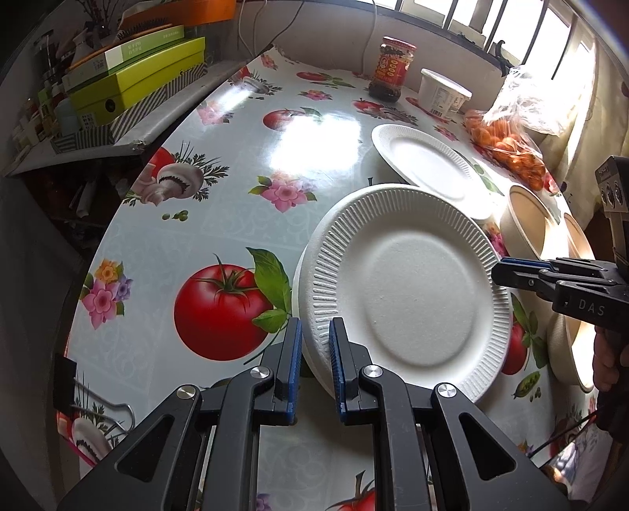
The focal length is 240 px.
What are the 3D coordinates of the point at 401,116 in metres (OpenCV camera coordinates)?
(0.154, -0.256, 0.344)

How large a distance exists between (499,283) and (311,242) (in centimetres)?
15.4

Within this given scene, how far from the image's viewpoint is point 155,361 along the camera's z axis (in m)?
0.124

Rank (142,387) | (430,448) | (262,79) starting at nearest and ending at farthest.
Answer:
(430,448) < (142,387) < (262,79)

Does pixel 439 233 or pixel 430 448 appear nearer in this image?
pixel 430 448

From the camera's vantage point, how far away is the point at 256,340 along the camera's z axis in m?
0.144

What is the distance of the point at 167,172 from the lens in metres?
0.200

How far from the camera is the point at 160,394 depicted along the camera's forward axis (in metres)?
0.114

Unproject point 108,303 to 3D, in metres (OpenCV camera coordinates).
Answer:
(-0.157, 0.030, 0.134)

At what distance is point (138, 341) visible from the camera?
5.03 inches

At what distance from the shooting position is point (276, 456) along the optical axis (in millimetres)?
108

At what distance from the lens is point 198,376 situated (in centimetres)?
12.6

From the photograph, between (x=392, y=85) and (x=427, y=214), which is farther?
(x=392, y=85)

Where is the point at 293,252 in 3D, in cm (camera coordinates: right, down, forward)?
(-1.5, -0.8, 17.9)

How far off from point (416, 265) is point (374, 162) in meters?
0.144

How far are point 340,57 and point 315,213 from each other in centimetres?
56.2

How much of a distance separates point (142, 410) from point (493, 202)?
0.437 m

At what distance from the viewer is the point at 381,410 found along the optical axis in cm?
6.1

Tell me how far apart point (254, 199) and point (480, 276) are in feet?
0.671

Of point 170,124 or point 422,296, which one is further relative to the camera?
point 170,124

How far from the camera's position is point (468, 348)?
144 mm

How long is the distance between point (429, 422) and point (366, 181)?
217 mm

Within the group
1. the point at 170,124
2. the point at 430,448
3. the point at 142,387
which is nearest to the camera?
the point at 430,448
